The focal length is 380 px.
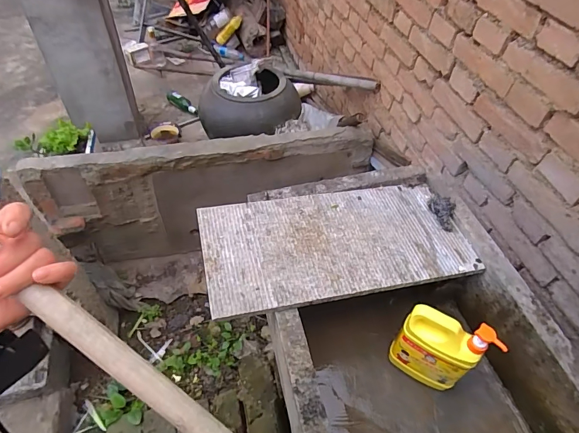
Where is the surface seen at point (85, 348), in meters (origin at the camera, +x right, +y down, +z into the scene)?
(-0.171, 0.111, 0.320)

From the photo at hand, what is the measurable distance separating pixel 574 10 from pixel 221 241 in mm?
791

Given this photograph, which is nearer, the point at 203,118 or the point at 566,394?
the point at 566,394

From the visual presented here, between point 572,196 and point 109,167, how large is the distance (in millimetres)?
1182

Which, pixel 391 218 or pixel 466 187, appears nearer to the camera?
pixel 391 218

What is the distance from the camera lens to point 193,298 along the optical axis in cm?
157.7

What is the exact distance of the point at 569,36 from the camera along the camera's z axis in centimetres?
70.1

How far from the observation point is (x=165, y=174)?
127.8 centimetres

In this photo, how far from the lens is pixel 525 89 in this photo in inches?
31.94

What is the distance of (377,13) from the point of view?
131.0 centimetres

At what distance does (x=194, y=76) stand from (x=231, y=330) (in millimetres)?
1382

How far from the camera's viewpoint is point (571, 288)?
78.2cm

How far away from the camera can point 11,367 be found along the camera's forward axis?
348 mm

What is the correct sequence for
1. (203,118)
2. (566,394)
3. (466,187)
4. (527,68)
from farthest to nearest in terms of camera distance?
(203,118)
(466,187)
(527,68)
(566,394)

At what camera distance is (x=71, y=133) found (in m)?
1.591

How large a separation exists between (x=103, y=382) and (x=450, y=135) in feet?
4.454

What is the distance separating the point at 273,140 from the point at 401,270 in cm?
70.0

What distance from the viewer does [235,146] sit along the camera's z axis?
1.271 metres

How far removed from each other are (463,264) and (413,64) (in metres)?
0.654

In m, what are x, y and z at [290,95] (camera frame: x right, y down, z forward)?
(0.004, -0.520, 1.636)

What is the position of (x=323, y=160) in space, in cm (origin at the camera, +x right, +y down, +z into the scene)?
(12.3, -20.3, 137.6)

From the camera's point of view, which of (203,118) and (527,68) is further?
(203,118)

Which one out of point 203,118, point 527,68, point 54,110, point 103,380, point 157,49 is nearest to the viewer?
point 527,68
